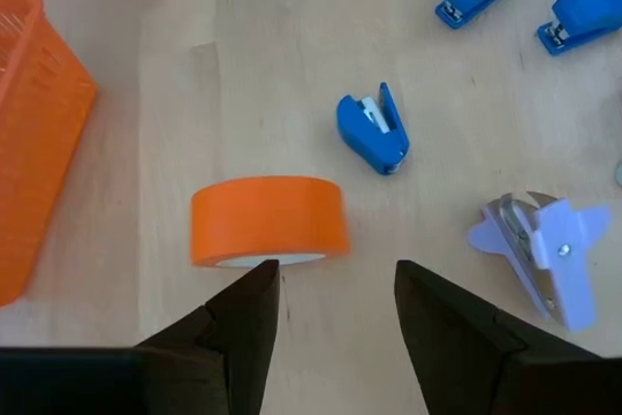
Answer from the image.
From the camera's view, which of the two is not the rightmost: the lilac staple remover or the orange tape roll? the orange tape roll
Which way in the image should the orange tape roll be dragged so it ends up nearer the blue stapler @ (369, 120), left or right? right
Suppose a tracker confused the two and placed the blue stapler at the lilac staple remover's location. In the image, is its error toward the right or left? right
